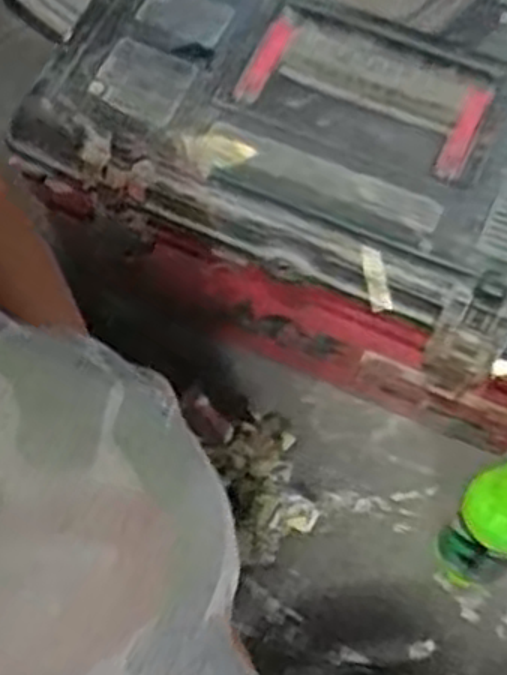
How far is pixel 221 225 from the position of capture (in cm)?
65.6

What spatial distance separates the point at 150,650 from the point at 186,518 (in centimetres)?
2.8

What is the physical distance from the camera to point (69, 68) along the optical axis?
674 mm

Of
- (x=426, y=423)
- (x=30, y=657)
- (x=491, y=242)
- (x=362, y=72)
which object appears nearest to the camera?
(x=30, y=657)

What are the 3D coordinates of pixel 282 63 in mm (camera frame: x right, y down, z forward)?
(19, -188, 712)

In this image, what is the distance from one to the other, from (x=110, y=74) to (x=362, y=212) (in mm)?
193

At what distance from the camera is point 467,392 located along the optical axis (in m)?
0.72

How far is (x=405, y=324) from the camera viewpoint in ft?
2.17

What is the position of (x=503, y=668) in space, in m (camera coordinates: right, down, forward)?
(0.177, 0.236, 0.710)

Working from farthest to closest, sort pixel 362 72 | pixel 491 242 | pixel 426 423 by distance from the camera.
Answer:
pixel 426 423
pixel 362 72
pixel 491 242

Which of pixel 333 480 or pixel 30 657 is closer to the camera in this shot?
pixel 30 657

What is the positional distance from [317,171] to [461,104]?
0.11 m

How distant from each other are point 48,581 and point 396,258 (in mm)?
482

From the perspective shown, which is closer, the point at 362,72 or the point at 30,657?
the point at 30,657

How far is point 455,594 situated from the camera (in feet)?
2.41

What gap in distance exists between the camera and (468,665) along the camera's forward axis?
0.71 metres

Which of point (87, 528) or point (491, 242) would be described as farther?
point (491, 242)

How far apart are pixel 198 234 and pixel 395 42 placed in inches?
7.64

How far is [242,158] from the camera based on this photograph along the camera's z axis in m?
0.65

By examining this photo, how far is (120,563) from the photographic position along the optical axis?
0.19 m

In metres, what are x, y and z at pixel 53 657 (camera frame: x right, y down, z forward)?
(-0.037, 0.060, 0.180)

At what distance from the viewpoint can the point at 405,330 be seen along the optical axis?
2.202 ft

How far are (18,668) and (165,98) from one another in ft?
1.77
